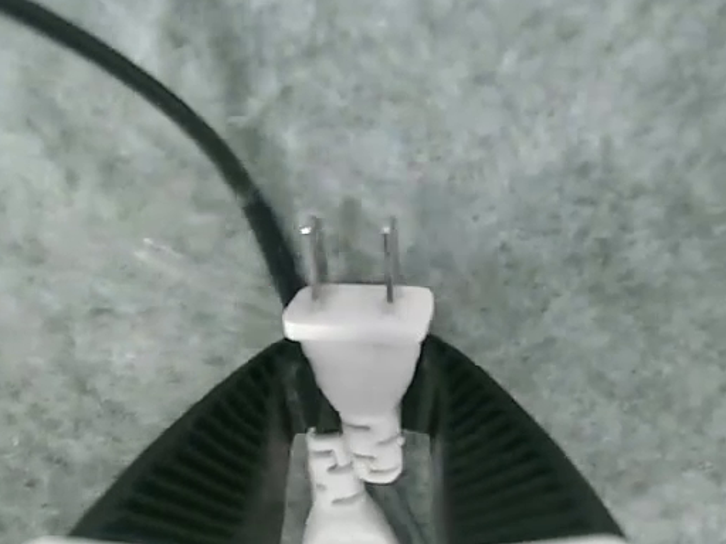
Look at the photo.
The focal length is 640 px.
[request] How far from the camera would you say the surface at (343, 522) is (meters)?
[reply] roughly 0.137 m
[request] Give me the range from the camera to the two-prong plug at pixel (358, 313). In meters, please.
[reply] roughly 0.112 m
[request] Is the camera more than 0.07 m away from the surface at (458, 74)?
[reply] yes
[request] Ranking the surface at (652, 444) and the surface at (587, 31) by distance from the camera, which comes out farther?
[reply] the surface at (652, 444)
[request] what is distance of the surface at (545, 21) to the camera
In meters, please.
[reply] roughly 0.102 m
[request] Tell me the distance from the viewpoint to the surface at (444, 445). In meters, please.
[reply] roughly 0.094 m
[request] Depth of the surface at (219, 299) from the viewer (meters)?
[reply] roughly 0.124 m
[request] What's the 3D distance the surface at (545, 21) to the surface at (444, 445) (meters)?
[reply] roughly 0.069 m
